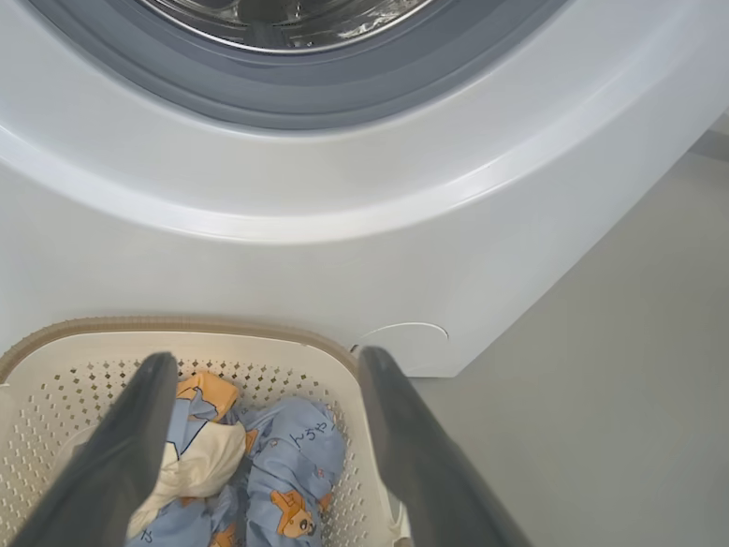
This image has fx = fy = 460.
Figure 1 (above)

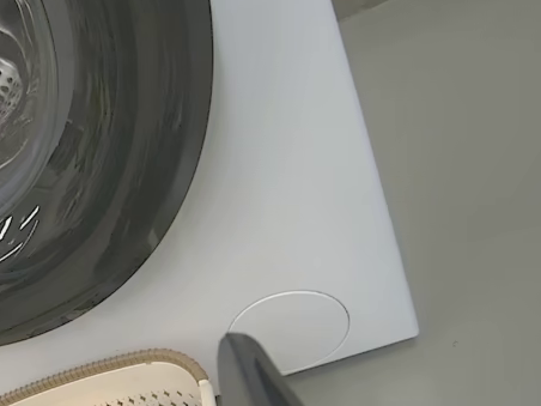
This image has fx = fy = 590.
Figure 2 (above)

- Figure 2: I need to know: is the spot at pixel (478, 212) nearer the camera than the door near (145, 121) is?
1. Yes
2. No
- 2
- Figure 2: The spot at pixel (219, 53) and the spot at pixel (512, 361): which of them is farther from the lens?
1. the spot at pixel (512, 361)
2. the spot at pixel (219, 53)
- 1
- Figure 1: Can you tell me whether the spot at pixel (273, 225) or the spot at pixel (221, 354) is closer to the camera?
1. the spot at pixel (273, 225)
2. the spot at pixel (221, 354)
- 1
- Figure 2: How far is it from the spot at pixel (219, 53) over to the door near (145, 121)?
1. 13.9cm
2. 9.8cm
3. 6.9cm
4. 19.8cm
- 3
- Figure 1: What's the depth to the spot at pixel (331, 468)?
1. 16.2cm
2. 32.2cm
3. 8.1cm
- 2
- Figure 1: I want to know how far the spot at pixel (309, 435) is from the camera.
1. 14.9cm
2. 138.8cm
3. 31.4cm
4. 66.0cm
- 3
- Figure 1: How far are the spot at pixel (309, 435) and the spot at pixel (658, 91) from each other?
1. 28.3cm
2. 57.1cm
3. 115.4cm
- 1
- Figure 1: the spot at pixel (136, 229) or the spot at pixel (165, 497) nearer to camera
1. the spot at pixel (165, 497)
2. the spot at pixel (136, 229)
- 2
